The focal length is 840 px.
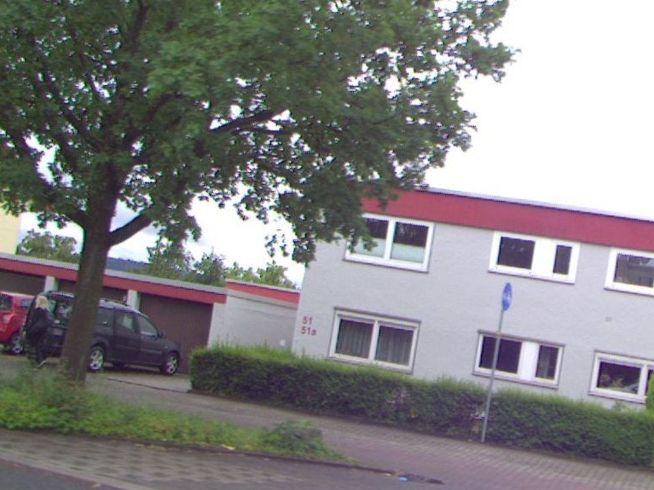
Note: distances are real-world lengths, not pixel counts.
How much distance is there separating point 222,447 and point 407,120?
4.50 meters

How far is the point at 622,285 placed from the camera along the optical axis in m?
20.7

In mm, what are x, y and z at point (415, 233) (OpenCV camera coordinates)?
(2914, -409, 27868)

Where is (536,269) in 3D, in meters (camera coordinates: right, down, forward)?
(5.47, 0.56, 21.68)

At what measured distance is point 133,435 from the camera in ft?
33.5

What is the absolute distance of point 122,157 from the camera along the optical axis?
428 inches

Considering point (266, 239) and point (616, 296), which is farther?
point (616, 296)

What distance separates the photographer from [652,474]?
15.2m

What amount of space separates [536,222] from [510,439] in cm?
701

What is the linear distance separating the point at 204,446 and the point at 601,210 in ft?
45.4

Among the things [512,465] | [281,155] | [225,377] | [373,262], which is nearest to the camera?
[512,465]

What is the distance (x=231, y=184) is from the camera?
15971mm

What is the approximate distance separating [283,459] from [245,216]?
6908 mm

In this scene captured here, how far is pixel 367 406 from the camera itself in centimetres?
1791

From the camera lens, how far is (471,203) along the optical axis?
22.5 meters

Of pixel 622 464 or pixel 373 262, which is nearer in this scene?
pixel 622 464

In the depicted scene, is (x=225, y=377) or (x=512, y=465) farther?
(x=225, y=377)

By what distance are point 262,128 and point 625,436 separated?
29.1 feet

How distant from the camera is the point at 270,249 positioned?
55.1ft

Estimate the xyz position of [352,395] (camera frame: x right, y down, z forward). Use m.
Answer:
(0.54, 3.08, 18.05)

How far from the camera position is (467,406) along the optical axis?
17.2 metres

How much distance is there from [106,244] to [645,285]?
1611 centimetres

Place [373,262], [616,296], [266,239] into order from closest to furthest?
[266,239], [616,296], [373,262]
